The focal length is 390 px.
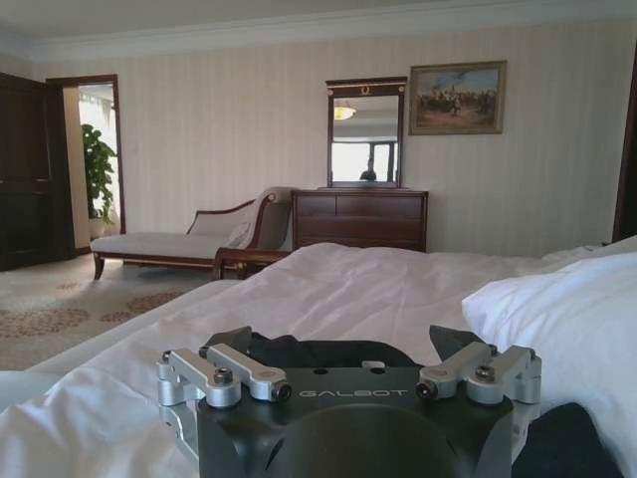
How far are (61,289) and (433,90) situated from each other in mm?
3559

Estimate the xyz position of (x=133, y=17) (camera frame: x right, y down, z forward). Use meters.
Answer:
(-1.687, -2.060, 3.547)

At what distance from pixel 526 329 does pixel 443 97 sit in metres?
3.337

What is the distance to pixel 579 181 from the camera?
323.9 centimetres

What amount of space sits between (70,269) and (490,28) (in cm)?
444.9

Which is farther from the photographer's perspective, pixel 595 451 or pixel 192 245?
pixel 192 245

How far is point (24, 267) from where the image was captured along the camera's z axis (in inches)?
154.88

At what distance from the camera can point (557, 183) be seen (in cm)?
327.9

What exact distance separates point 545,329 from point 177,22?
4.172 meters

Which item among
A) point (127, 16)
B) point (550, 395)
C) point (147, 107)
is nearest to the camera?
point (550, 395)

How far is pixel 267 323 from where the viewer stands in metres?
0.834

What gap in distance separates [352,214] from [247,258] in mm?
1465

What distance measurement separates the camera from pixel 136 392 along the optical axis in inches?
21.21

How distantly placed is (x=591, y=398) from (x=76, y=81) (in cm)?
504.9

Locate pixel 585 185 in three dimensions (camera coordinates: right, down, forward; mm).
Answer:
(2211, -483, 3234)

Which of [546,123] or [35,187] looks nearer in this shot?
[546,123]

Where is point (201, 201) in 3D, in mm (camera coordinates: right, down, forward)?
(-1203, -432, 4011)

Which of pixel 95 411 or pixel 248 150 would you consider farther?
pixel 248 150

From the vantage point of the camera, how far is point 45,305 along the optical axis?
2812 millimetres

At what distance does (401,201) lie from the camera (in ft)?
10.333

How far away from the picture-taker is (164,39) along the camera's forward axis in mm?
3845

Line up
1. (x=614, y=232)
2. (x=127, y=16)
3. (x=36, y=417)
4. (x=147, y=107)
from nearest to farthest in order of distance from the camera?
1. (x=36, y=417)
2. (x=614, y=232)
3. (x=127, y=16)
4. (x=147, y=107)

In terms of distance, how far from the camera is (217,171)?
3.929 metres
